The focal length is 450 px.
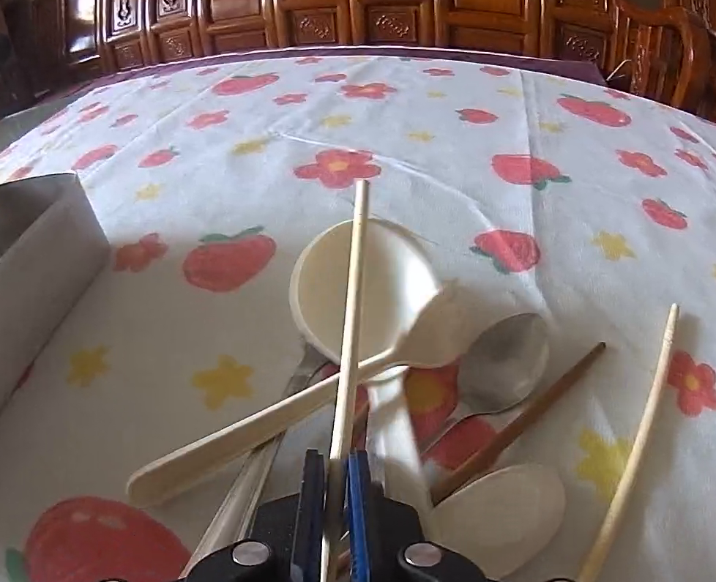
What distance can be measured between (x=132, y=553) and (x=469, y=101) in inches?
16.30

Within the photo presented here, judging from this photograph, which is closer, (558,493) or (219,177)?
(558,493)

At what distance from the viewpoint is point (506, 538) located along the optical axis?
11.1cm

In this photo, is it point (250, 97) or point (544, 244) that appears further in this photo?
point (250, 97)

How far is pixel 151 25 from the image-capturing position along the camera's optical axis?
121.0 centimetres

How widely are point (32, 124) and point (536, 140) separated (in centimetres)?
74.2

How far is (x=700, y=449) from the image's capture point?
0.13m

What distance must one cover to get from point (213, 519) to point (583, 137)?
1.216ft

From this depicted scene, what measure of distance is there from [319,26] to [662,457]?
126.7cm

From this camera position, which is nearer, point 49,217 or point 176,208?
point 49,217

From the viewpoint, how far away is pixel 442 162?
11.48 inches

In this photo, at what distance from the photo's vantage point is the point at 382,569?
7.1cm

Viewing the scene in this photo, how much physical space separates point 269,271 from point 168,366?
68mm

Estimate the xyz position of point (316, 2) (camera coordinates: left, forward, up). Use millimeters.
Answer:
(100, 1057, 802)

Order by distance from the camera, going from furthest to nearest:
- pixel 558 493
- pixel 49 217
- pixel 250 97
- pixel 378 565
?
pixel 250 97, pixel 49 217, pixel 558 493, pixel 378 565

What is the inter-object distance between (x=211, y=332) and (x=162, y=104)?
406 mm

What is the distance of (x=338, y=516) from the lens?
10.4 cm

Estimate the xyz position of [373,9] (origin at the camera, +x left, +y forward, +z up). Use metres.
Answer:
(-0.048, 1.029, 0.754)

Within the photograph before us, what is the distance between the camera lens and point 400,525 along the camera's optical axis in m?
0.09

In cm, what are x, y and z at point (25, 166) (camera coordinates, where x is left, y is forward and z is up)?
(38.3, 41.1, 16.3)

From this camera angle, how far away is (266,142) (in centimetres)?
33.4

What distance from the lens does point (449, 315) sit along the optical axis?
0.16m

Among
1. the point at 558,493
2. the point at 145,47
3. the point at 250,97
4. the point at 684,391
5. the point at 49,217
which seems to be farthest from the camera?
the point at 145,47
